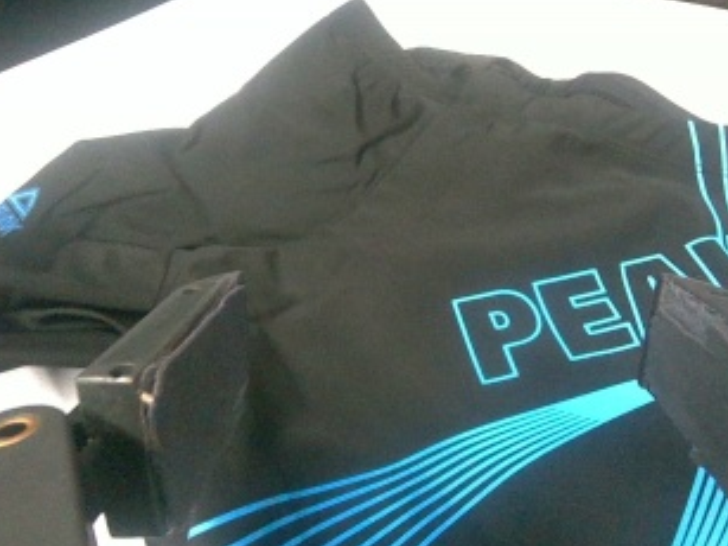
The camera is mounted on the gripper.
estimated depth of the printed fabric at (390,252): 23.9 cm
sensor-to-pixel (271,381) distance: 20.8 cm
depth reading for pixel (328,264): 24.1 cm
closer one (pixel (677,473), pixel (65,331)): Pixel (677,473)
